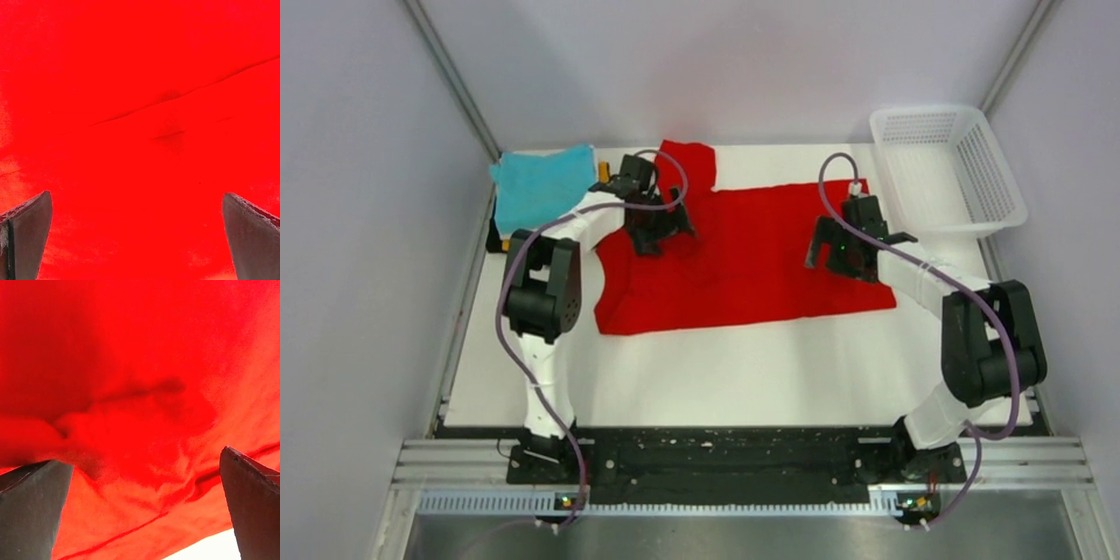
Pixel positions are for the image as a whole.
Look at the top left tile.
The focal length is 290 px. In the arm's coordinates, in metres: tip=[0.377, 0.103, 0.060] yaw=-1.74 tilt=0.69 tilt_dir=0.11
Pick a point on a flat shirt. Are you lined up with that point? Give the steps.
Flat shirt: at (161, 118)
Where the gripper would land if lowered straight down: (151, 177)
Offset right in the picture ≈ 0.006 m
Offset up in the picture ≈ 0.038 m
Picture right, in the arm's axes = (cos(yaw), sin(yaw)) = (cos(-1.74), sin(-1.74)) = (-0.168, -0.986)
Picture up, in the arm's axes = (-sin(yaw), cos(yaw)) = (0.986, -0.168)
Move = offset right × picture right + offset up × picture up = 0.006 × (-0.168, -0.986) + 0.038 × (0.986, -0.168) = (0.036, -0.012) m
New position = tip + move = (0.377, 0.103) + (0.036, -0.012) = (0.413, 0.091) m
Length of the move = √(0.036² + (-0.012)²) = 0.038 m
Lined up (within 0.02 m)? 0.038 ≥ 0.02, so no
